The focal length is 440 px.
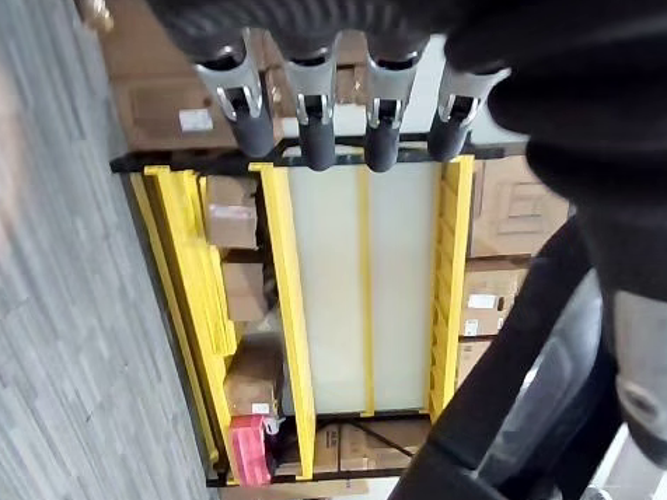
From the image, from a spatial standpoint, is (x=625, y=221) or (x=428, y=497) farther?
(x=428, y=497)

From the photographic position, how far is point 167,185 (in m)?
1.62

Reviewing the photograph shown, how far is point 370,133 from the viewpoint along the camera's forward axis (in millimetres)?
180

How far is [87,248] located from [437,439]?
4.865ft

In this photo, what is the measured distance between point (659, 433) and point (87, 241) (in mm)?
1565

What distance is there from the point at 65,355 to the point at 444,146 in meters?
1.39

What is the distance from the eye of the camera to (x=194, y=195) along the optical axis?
1.64m

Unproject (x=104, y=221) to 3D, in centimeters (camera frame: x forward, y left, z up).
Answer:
(151.5, 76.0, 8.9)

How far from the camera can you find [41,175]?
1234mm

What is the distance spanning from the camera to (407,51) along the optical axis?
0.14m

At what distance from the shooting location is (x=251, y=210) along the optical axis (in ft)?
5.42

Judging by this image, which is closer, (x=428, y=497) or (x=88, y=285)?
(x=428, y=497)

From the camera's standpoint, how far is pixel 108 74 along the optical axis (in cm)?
160.8

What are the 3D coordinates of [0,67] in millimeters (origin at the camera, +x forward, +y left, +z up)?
(1124, 797, 435)

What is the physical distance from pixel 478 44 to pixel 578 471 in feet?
0.64

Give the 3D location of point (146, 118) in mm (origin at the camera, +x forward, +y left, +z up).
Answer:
(1657, 671, 470)

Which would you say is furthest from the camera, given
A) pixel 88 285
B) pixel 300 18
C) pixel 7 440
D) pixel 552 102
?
pixel 88 285

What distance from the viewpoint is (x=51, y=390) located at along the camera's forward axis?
1.20 metres

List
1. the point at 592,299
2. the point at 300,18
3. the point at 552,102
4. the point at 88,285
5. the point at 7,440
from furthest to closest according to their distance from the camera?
the point at 88,285 → the point at 7,440 → the point at 592,299 → the point at 300,18 → the point at 552,102

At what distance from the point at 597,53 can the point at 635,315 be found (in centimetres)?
4.5

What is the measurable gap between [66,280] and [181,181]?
1.660ft

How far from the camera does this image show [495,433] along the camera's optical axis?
159 mm

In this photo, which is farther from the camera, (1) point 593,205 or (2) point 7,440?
(2) point 7,440
